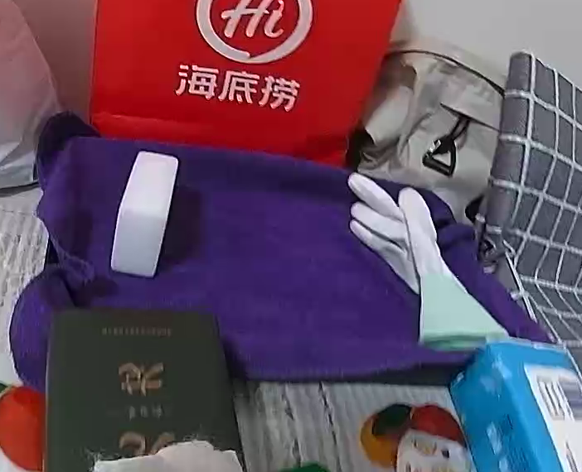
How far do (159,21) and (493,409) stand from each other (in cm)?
34.7

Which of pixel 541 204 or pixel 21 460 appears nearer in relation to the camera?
pixel 21 460

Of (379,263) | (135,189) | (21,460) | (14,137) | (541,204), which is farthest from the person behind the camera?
(541,204)

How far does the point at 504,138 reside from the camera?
0.431 meters

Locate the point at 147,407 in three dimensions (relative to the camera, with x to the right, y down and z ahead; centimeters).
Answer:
(-5.5, 6.5, 18.2)

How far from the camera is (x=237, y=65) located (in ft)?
1.271

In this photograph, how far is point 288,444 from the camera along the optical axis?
26.0 centimetres

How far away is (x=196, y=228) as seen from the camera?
37.6 centimetres

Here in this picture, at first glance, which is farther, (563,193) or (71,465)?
(563,193)

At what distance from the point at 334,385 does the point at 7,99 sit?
0.291 m

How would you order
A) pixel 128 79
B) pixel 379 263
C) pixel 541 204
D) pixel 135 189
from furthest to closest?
pixel 541 204 → pixel 379 263 → pixel 128 79 → pixel 135 189

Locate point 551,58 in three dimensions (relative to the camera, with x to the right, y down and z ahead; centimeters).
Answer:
(33.6, -25.2, 57.4)

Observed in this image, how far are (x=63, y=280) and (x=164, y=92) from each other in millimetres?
192

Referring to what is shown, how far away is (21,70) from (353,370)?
30.2 centimetres

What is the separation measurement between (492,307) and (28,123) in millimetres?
379

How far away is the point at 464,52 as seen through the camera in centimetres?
43.8

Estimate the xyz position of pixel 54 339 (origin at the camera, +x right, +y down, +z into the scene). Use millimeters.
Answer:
(-100, 40, 196)

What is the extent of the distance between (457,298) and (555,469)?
150 millimetres

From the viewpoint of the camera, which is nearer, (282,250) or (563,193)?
(282,250)

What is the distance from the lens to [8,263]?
0.299 meters

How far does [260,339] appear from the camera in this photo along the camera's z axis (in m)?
0.265

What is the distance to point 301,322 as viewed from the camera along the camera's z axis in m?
0.330

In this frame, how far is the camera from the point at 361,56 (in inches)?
15.98
